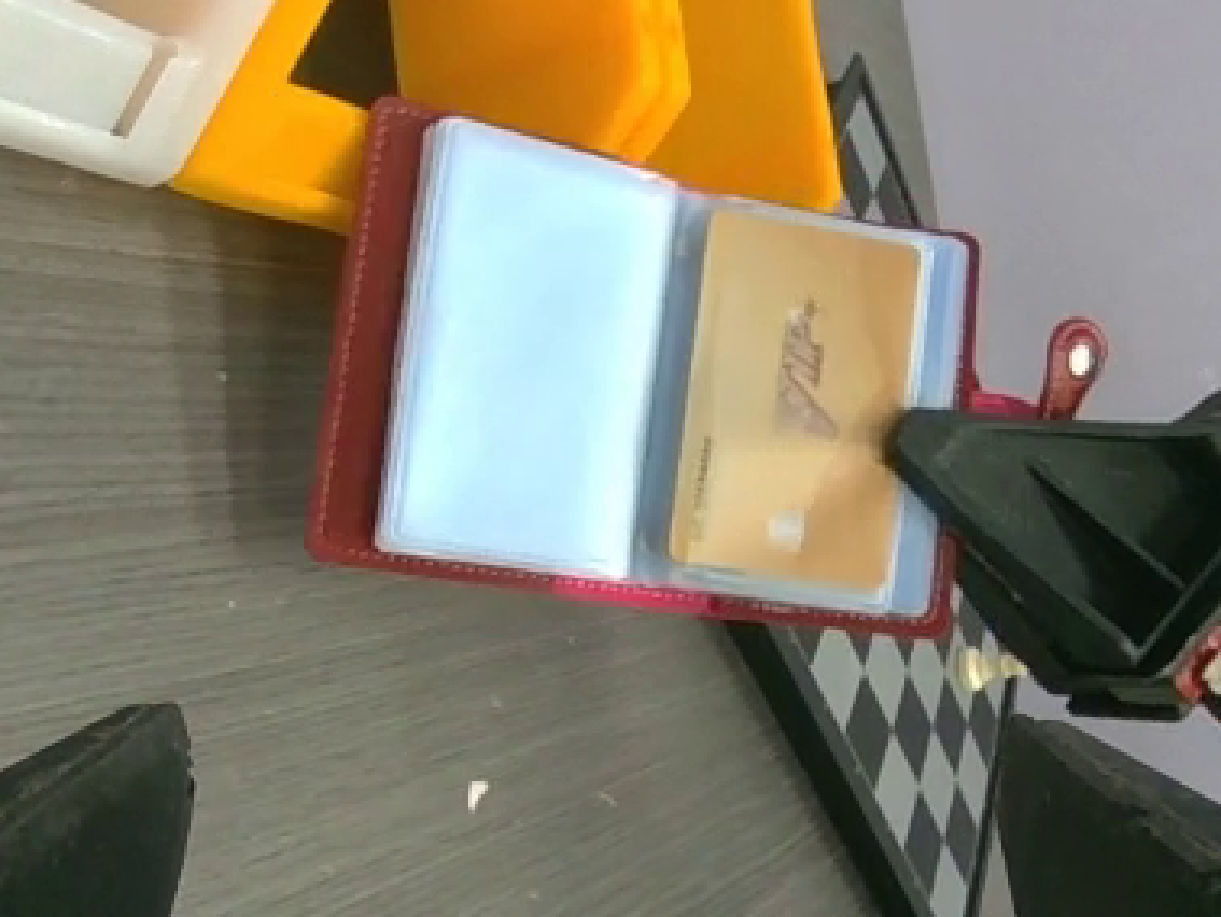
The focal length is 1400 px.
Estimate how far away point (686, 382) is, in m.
0.33
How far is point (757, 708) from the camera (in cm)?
53.0
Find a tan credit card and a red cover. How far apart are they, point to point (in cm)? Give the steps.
Tan credit card: at (809, 285), depth ≈ 33.3 cm
Red cover: at (379, 247), depth ≈ 30.3 cm
Difference across the image ≈ 9.8 cm
Depth difference = 33.3 − 30.3 = 3.0 cm
Distance = √(difference across the image² + depth difference²) = √(9.8² + 3.0²) = 10.2 cm
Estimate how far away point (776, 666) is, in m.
0.52
